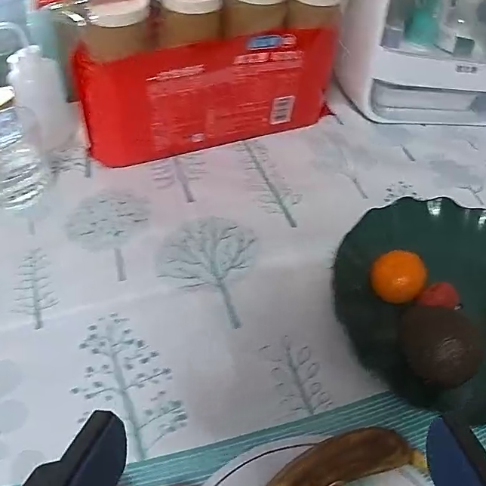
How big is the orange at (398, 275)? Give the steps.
Actual size ≈ 4.4 cm
Opposite edges: (398, 250), (398, 302)
Apparent size = 302 - 250 = 52 px
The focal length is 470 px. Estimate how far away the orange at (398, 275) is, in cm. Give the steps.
Distance = focal length · actual size / apparent size = 470 · 4.4 / 52 = 39.8 cm
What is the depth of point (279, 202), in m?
0.466
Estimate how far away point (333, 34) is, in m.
0.443
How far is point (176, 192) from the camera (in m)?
0.466
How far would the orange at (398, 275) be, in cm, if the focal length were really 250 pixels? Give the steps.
Distance = focal length · actual size / apparent size = 250 · 4.4 / 52 = 21.2 cm
